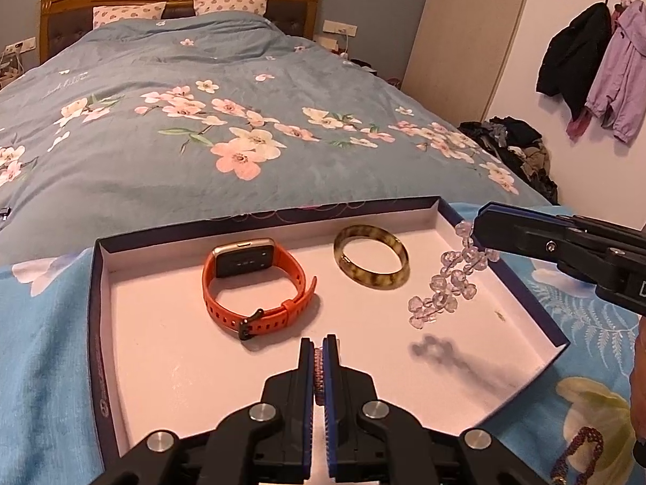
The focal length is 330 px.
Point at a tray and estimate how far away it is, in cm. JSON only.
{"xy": [167, 367], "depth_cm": 16.5}
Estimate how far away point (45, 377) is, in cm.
13.3
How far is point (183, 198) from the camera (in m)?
0.377
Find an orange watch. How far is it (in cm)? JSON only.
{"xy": [247, 256], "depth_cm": 21.4}
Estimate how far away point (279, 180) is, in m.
0.438
